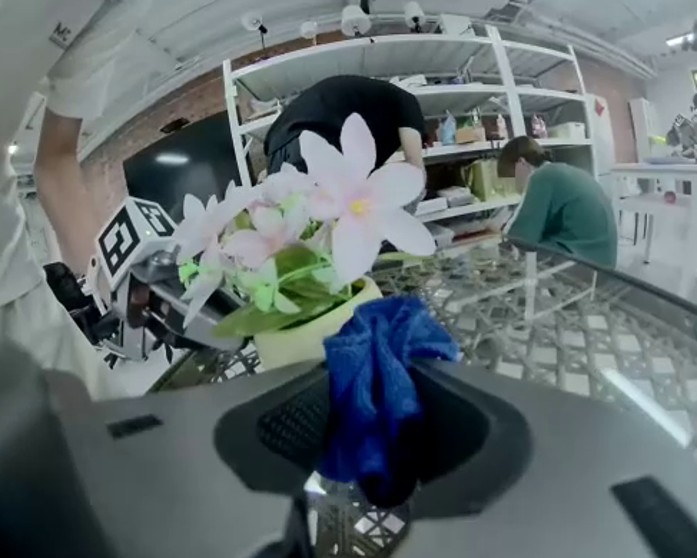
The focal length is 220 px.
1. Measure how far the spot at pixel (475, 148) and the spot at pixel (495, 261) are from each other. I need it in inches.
50.2 inches
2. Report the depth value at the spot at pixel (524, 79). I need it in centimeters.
123.3 centimeters
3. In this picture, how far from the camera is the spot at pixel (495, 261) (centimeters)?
32.6 centimeters
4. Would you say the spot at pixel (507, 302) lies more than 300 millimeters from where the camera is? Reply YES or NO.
NO
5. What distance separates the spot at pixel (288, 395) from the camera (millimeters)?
76 millimeters
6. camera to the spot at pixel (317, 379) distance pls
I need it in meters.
0.087 meters
